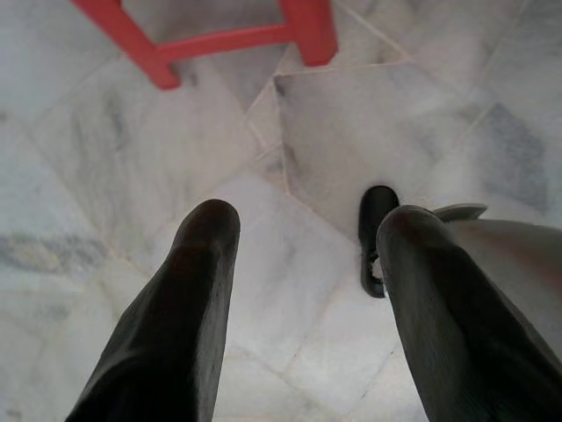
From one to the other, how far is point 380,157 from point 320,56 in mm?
202

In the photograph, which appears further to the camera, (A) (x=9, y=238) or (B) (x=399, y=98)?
(A) (x=9, y=238)

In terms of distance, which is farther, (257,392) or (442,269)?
(257,392)

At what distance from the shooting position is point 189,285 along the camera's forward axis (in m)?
0.065

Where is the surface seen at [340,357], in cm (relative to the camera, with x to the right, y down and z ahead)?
(10.8, 27.6, 66.9)

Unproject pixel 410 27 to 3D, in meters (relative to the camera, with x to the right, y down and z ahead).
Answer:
(0.220, -0.316, 0.609)

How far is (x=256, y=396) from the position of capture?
2.286ft

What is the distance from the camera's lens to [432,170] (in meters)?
0.625

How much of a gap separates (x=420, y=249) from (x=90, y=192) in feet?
2.477

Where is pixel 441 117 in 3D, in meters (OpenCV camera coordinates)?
(0.275, -0.162, 0.616)

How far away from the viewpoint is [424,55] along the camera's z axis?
61.1 cm

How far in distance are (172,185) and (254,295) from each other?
0.861ft

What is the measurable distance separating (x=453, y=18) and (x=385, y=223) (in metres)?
0.650

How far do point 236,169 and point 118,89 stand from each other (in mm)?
279

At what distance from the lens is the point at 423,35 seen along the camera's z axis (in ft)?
1.994

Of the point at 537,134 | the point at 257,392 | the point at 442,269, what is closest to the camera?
the point at 442,269

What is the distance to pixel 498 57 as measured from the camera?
0.597m

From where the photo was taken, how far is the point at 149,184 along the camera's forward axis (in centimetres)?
69.0

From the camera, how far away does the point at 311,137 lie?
0.645 metres

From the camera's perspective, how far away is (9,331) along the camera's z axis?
761mm

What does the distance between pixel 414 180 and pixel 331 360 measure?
1.207 feet

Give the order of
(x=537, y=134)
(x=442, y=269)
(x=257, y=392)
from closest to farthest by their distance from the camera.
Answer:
(x=442, y=269) < (x=537, y=134) < (x=257, y=392)

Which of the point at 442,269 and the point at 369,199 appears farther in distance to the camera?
the point at 369,199
